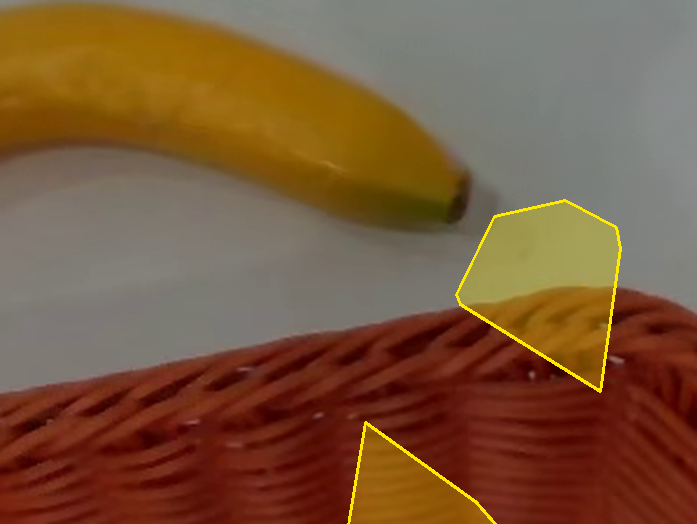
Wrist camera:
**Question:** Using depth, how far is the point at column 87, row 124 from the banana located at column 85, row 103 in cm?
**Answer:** 0.8 centimetres.

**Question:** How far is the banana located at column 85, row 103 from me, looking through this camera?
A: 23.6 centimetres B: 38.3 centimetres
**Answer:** B: 38.3 centimetres

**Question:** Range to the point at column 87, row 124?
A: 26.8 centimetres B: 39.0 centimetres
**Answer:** B: 39.0 centimetres

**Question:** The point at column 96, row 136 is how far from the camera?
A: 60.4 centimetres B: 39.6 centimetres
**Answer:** B: 39.6 centimetres

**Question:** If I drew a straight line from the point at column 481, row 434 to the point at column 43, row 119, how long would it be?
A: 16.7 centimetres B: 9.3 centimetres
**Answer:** A: 16.7 centimetres

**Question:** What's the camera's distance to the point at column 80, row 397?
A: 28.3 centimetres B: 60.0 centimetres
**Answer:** A: 28.3 centimetres

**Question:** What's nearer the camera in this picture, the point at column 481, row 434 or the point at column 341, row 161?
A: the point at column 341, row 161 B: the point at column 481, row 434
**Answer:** B: the point at column 481, row 434

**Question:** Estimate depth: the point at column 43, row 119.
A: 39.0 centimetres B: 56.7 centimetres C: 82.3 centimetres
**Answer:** A: 39.0 centimetres

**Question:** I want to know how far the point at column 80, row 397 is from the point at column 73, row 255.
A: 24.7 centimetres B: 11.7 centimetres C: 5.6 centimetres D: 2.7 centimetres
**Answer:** B: 11.7 centimetres

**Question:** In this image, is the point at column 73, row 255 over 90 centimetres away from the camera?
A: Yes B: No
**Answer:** B: No

